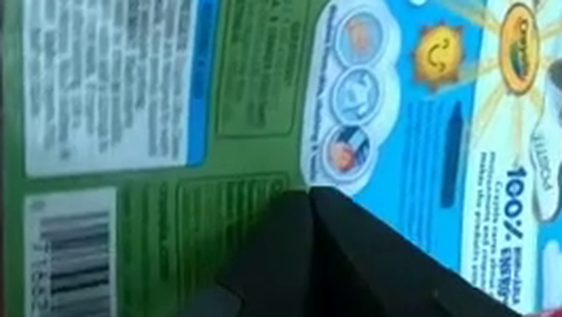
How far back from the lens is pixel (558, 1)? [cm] 14.9 cm
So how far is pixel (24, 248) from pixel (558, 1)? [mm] 120 mm
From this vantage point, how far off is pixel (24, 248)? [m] 0.090 m
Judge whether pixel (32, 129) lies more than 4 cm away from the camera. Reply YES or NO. YES
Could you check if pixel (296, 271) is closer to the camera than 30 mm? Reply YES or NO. NO
